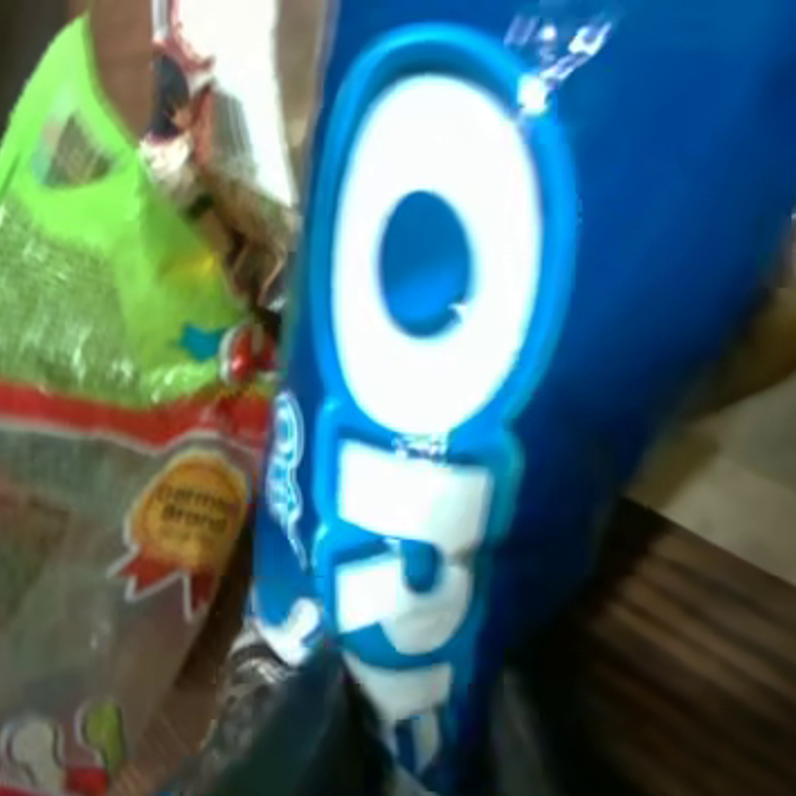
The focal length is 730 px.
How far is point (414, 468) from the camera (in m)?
0.073
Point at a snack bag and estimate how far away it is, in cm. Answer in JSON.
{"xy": [570, 149], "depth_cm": 6.2}
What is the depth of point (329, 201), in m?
0.077
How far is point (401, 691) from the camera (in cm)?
7.7
